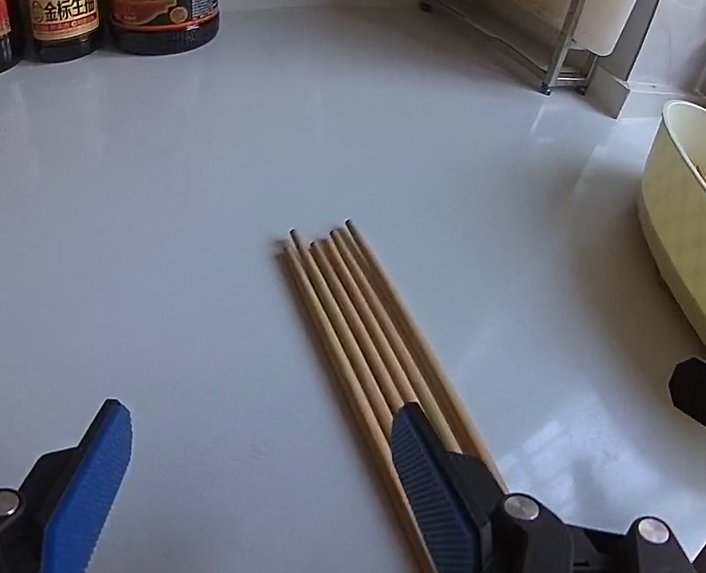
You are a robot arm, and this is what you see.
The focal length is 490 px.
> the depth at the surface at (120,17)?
About 32.2 cm from the camera.
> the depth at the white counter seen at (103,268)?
About 20.8 cm from the camera.
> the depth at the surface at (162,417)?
About 17.1 cm from the camera.
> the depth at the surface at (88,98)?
About 29.7 cm from the camera.
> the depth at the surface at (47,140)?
About 26.0 cm from the camera.
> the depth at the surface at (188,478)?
About 15.9 cm from the camera.
